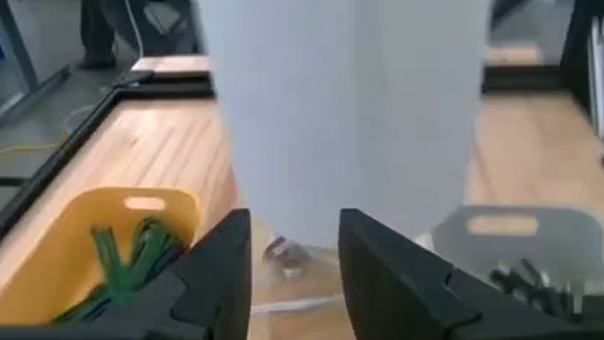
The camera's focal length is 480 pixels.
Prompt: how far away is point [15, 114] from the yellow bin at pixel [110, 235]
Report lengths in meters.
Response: 2.705 m

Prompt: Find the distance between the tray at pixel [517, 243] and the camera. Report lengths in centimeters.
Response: 45.9 cm

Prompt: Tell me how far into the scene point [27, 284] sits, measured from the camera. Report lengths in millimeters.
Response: 411 mm

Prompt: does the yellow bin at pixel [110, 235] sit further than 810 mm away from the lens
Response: nope

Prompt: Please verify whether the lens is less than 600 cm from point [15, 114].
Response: yep

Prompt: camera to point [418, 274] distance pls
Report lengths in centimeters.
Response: 7.6 cm

